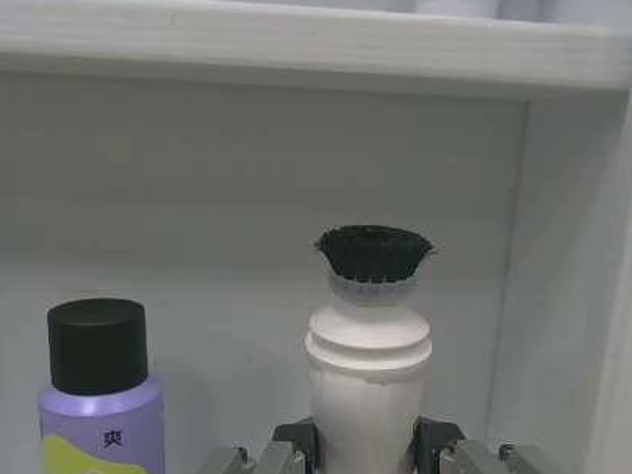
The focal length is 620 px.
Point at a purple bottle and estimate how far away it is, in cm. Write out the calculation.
Position in the image: (100, 404)
Opposite edges: (44, 465), (162, 458)
Apparent size = √((162 - 44)² + (465 - 458)²) = 118 px
Physical size ≈ 4.1 cm
Distance = focal length · physical size / apparent size = 620 · 4.1 / 118 = 21.5 cm
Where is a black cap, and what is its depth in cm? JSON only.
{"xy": [97, 333], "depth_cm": 21.4}
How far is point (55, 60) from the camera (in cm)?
18.3
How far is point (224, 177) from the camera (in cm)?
27.6
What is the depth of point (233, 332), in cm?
29.5
